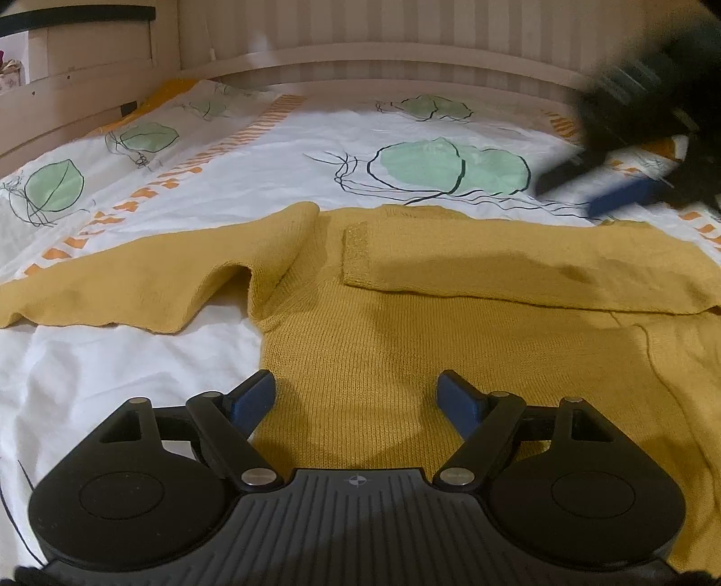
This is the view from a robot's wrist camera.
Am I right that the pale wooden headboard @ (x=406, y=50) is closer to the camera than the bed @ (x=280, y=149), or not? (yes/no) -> No
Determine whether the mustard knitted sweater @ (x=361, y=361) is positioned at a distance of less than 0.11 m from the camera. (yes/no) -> No
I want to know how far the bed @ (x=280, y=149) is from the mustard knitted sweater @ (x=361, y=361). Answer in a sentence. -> A string stretched from the bed @ (x=280, y=149) to the mustard knitted sweater @ (x=361, y=361) would measure 0.481 m.
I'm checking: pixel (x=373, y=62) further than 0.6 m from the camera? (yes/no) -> Yes
